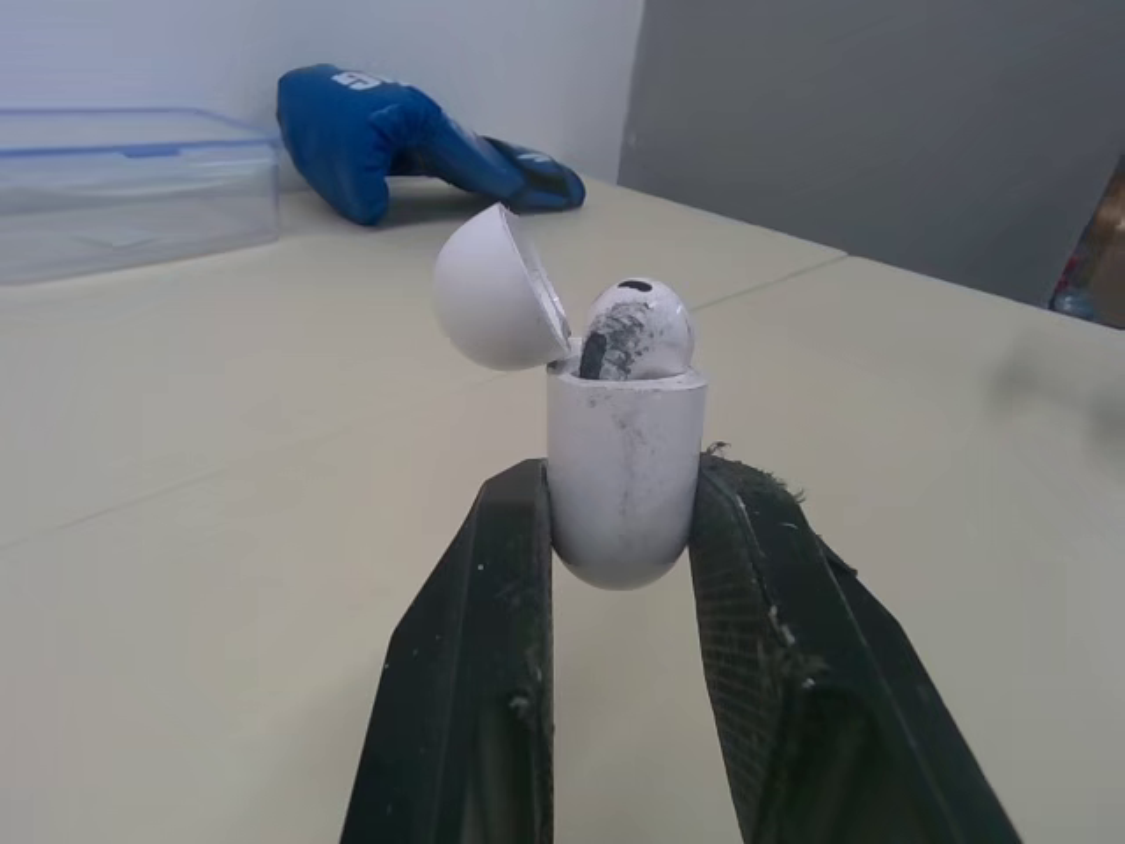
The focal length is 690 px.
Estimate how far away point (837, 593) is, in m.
0.065
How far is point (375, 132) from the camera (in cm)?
56.6
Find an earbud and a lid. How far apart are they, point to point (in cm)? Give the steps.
Earbud: at (638, 333), depth ≈ 8.1 cm
Lid: at (498, 306), depth ≈ 8.1 cm
Difference across the image ≈ 1.7 cm
Depth difference = 8.1 − 8.1 = 0.0 cm
Distance = √(difference across the image² + depth difference²) = √(1.7² + 0.0²) = 1.7 cm
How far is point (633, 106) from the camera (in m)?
0.961
